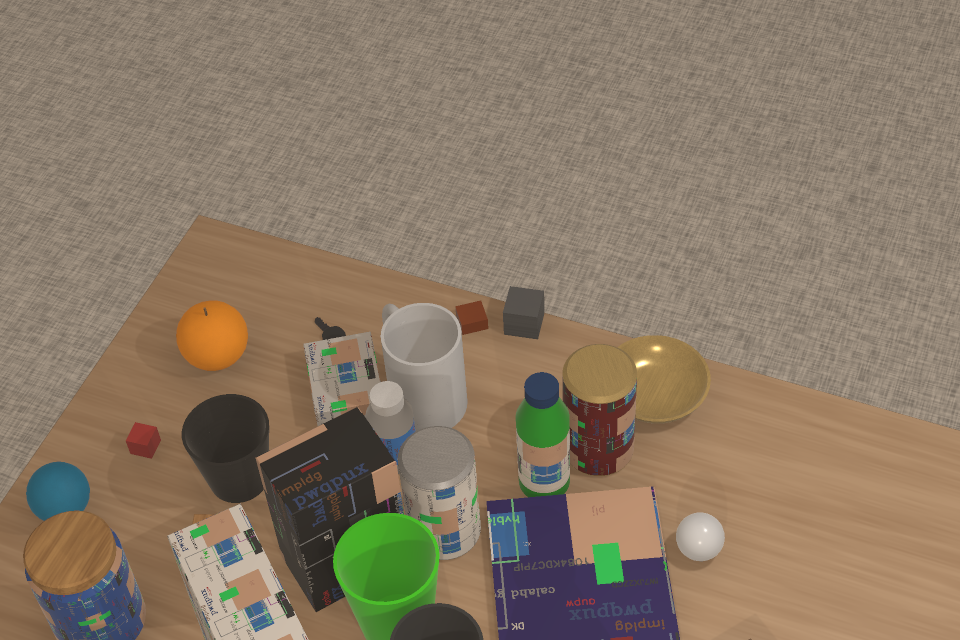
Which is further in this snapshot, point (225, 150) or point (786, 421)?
point (225, 150)

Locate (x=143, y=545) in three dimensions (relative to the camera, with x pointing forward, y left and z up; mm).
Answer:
(1509, 307, -206)

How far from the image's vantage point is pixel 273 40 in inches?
118.49

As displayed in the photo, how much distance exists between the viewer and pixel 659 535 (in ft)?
4.841

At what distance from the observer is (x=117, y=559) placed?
137.5cm

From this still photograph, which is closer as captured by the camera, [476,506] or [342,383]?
[476,506]

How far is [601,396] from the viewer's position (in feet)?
4.724

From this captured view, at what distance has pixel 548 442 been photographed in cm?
144.5

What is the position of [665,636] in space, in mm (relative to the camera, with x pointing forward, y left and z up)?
(1412, -159, -271)

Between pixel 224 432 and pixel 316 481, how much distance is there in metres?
0.218

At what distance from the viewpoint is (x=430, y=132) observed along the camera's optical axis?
284.0cm

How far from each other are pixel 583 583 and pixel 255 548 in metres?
0.337

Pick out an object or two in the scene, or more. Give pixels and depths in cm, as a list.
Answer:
- bowl (667, 378): 159.6 cm
- mug (424, 343): 157.8 cm

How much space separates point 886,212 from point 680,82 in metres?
0.446

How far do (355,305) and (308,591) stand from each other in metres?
0.347

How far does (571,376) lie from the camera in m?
1.455

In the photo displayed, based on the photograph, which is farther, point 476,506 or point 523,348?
point 523,348

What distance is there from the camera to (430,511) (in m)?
1.418
